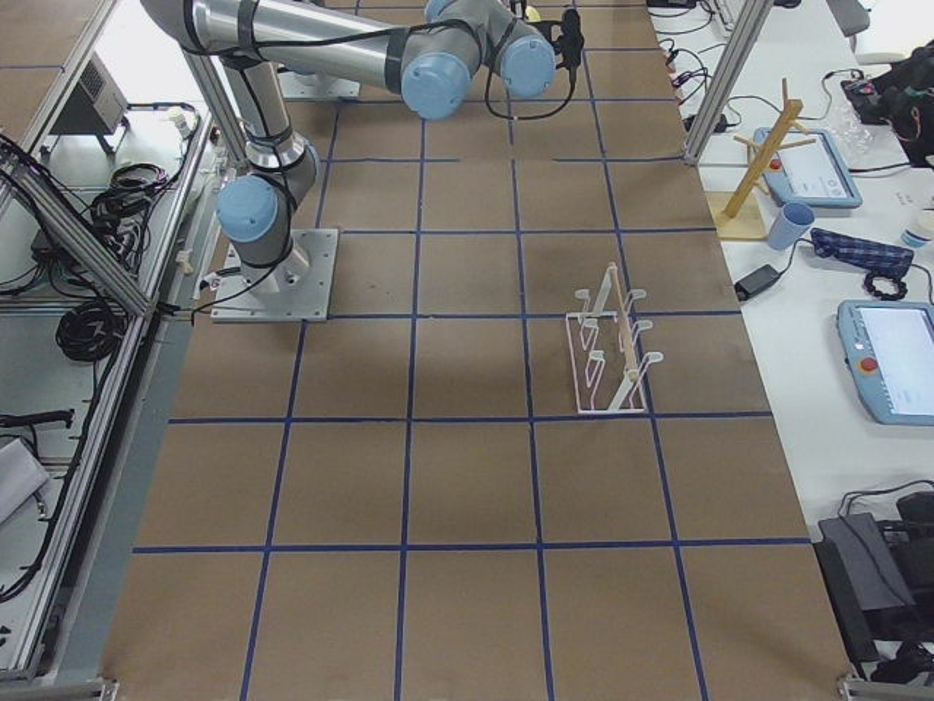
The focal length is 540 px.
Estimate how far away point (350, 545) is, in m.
0.949
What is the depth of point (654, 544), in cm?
94.5
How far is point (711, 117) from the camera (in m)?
1.279
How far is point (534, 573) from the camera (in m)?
0.924
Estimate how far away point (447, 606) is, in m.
0.899
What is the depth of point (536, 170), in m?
1.399
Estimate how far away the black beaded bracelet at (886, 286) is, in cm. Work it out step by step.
Endpoints: (866, 286), (907, 286)
Physical size ≈ 9.6 cm
Size in pixels = 907 - 866 = 41 px
Depth = focal length × physical size / size in pixels = 540 × 9.6 / 41 = 126.4 cm
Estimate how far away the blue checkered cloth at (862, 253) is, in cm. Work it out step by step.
Endpoints: (812, 243), (911, 263)
Physical size ≈ 23.6 cm
Size in pixels = √((911 - 812)² + (263 - 243)²) = 101 px
Depth = focal length × physical size / size in pixels = 540 × 23.6 / 101 = 126.2 cm
